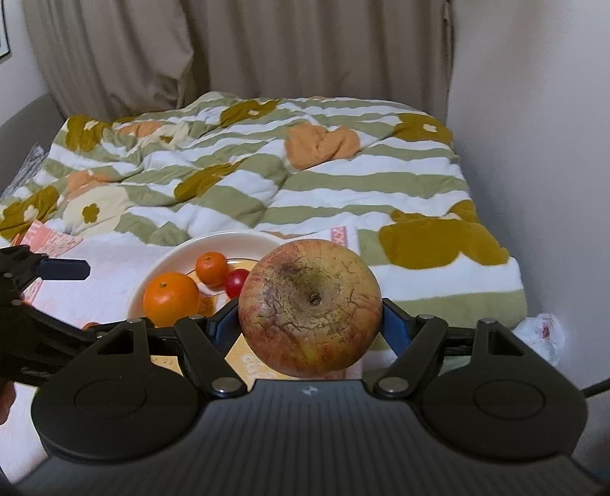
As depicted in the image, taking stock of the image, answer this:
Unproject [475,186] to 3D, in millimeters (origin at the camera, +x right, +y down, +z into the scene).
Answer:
(590, -171, 873)

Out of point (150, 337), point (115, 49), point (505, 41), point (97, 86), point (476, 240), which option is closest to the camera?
point (150, 337)

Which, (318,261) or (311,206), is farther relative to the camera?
(311,206)

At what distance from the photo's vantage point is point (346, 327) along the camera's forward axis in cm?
10.6

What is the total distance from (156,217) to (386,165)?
61.8 cm

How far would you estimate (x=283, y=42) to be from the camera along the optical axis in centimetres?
104.4

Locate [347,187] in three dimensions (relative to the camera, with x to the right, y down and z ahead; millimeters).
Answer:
(94, -115, 687)

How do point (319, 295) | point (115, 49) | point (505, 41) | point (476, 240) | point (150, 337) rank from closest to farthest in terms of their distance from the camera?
point (150, 337) → point (319, 295) → point (476, 240) → point (505, 41) → point (115, 49)

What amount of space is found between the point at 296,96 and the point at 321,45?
28.9 centimetres

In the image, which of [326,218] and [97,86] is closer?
[326,218]

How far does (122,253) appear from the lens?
0.350 metres

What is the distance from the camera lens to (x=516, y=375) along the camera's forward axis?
4.9 centimetres

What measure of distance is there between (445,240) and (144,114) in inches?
56.07

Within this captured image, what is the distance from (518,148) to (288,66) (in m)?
1.011

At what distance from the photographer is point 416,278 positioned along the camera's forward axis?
0.403 m

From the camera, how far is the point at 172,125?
0.984 m

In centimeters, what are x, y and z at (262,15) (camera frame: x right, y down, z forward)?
(-20.1, -94.4, 94.4)

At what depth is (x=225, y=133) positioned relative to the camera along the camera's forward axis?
3.004 ft

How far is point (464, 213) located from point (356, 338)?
498mm

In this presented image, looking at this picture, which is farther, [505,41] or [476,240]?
[505,41]

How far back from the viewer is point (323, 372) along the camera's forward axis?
10.5 centimetres

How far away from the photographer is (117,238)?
0.615 m

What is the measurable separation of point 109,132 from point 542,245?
147.3cm
